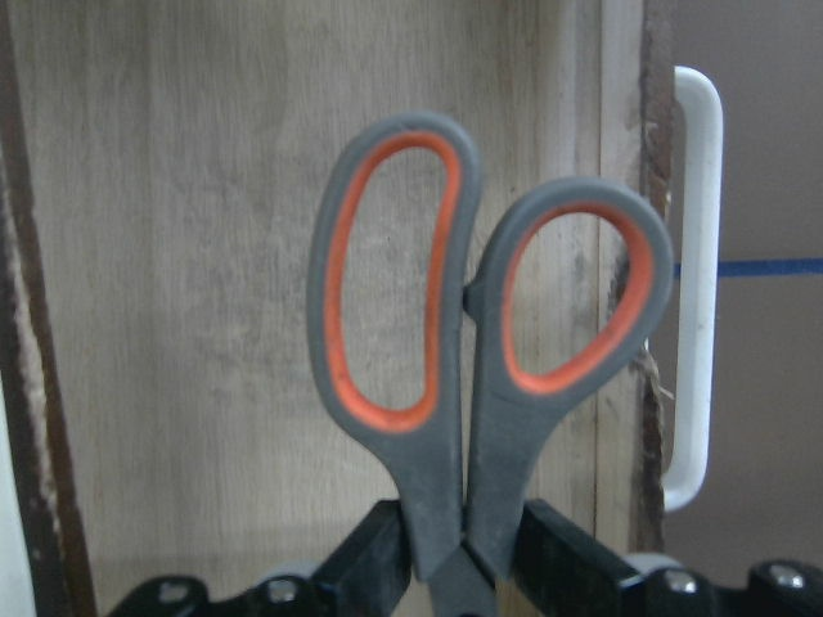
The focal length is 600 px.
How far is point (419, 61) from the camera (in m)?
0.238
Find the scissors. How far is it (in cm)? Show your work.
Location: (461, 552)
Endpoints: (309, 277), (561, 418)
Apparent span = sqrt((561 - 309)^2 + (418 - 277)^2) = 289 px
Physical span: about 6.9 cm
Distance from the camera = focal length * physical span / apparent span = 600 * 6.9 / 289 = 14.3 cm
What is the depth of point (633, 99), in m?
0.194
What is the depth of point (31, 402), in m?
0.154
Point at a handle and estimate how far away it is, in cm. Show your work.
Location: (416, 440)
Endpoints: (309, 339), (458, 347)
Apparent span = sqrt((458 - 309)^2 + (347 - 339)^2) = 149 px
Physical span: about 3.6 cm
Distance from the camera = focal length * physical span / apparent span = 600 * 3.6 / 149 = 14.5 cm
